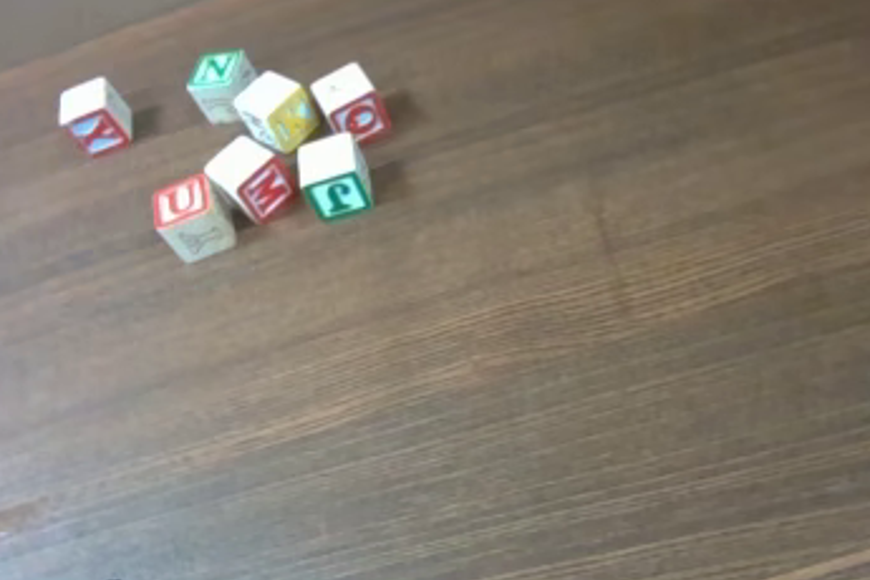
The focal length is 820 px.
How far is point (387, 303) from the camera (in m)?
0.402
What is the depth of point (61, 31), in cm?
57.7
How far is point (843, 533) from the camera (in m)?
0.302
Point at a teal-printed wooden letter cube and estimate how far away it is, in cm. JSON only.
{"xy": [331, 165], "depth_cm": 42.0}
